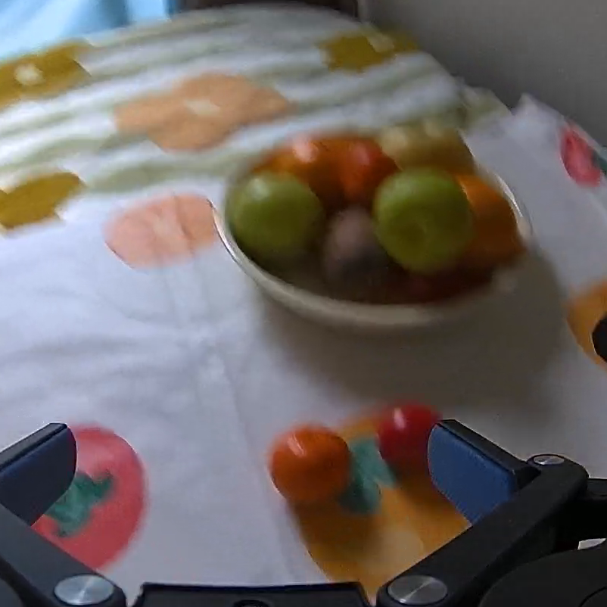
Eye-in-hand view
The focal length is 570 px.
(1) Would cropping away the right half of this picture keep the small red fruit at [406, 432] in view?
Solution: no
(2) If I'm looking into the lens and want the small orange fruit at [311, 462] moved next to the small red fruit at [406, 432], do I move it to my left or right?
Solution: left
